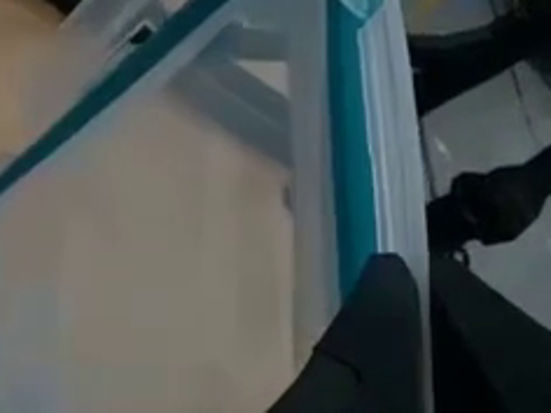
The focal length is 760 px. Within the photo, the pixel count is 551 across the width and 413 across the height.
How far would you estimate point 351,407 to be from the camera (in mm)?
65

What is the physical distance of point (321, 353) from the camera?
0.247 ft

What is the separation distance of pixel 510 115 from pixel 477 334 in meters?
4.96

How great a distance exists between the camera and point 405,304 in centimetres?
8.7

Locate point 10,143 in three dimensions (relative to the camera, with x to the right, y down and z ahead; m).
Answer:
(-0.181, -0.044, 0.542)

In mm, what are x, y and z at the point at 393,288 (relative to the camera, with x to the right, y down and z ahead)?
(14, 10, 91)

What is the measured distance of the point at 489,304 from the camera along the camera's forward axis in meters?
0.09

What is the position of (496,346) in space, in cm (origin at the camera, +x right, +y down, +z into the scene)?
(2.2, 1.4, 7.6)

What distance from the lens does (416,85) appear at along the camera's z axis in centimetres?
71.0

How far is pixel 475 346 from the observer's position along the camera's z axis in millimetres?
77

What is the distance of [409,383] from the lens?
0.07m

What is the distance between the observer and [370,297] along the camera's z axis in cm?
8.9

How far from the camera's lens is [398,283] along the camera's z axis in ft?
0.31
